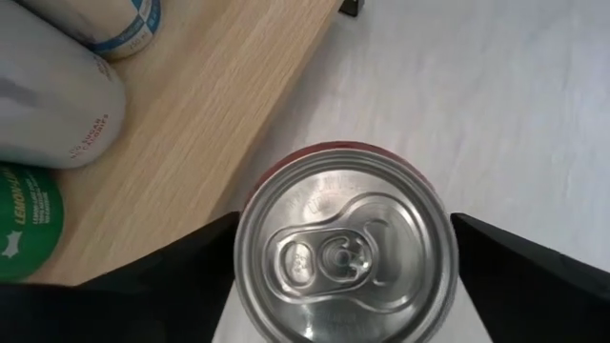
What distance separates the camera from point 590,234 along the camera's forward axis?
0.180m

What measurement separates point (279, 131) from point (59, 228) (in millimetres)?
132

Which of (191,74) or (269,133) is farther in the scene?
(269,133)

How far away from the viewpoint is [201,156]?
0.161m

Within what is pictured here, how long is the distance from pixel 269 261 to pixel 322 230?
0.052ft

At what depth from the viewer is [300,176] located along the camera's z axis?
3.20 inches

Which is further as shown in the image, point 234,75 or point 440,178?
point 440,178

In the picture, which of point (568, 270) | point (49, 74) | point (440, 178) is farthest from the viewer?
point (440, 178)

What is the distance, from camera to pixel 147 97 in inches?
6.56

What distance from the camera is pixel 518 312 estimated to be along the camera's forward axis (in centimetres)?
7.3

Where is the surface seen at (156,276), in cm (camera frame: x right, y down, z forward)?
(-3.1, 2.1, 6.2)

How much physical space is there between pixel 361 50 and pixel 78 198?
0.627 ft

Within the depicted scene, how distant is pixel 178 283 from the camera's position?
0.067m

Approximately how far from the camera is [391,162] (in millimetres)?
78

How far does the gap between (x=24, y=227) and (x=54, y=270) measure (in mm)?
35

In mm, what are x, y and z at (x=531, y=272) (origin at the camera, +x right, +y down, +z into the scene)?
(51, 22, 69)

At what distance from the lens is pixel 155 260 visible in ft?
0.226

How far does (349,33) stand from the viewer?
0.690 feet

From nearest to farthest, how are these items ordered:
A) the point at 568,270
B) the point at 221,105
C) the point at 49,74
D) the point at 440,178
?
the point at 568,270 < the point at 49,74 < the point at 221,105 < the point at 440,178

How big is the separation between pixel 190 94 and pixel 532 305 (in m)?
0.166

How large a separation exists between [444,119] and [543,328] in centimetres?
15.1

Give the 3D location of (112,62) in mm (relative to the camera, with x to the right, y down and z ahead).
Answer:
(-107, -62, 168)

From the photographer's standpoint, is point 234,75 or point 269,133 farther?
point 269,133
